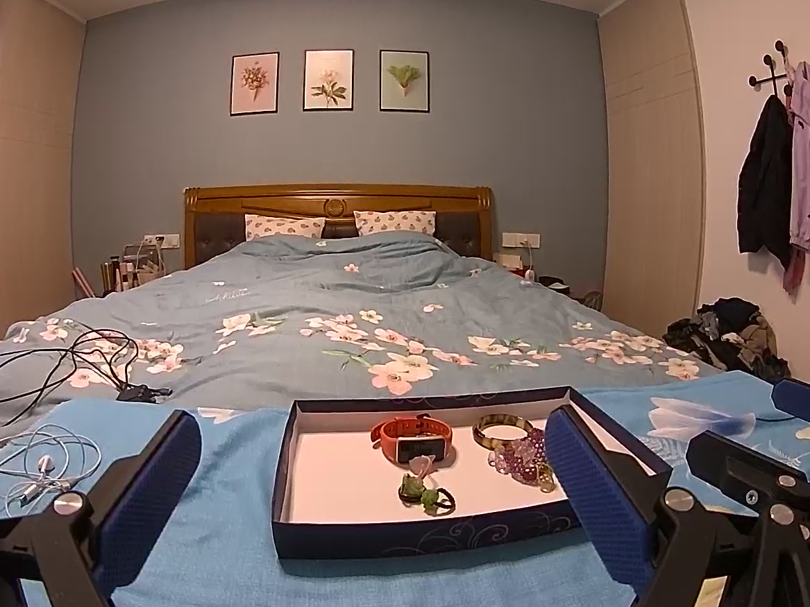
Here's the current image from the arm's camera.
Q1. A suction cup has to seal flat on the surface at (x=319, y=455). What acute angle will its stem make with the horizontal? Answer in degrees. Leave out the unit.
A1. 88

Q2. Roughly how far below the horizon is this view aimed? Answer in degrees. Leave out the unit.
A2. 11

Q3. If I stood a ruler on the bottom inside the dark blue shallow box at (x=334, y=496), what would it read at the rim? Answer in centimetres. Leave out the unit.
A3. 3

